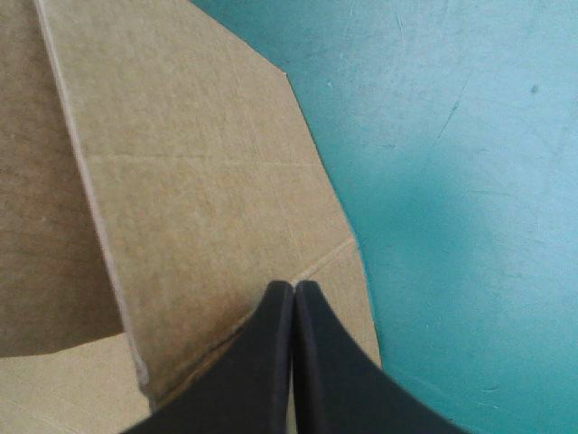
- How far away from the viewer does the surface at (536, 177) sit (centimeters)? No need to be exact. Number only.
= 22
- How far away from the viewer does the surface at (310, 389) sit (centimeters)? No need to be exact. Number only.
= 7
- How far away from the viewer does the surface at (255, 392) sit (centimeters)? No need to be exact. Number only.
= 7
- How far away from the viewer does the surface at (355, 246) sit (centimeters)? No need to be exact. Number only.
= 25
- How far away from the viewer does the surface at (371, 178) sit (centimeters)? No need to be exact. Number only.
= 25
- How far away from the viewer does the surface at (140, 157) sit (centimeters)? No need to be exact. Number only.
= 11
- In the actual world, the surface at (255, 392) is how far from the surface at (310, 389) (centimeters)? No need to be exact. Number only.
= 1
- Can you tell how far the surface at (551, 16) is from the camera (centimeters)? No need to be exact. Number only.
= 22
